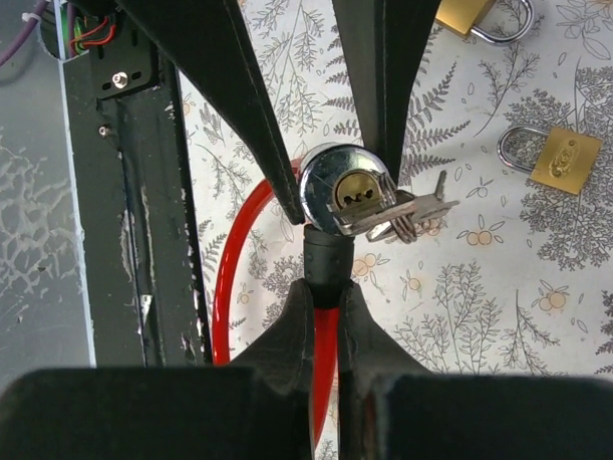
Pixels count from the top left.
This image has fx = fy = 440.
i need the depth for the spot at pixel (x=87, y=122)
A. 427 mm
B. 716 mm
A.

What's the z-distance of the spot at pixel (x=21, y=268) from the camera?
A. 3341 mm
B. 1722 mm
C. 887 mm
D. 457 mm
D.

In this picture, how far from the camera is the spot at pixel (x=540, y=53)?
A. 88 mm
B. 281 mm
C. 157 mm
B.

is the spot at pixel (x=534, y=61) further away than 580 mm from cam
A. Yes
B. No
B.

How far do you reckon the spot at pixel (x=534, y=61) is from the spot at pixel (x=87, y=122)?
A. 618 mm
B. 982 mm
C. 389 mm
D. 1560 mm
C.

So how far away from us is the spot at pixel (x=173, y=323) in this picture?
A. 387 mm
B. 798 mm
A.

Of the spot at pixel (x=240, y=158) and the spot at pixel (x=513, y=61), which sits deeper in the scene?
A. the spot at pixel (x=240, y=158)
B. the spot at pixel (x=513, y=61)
A.

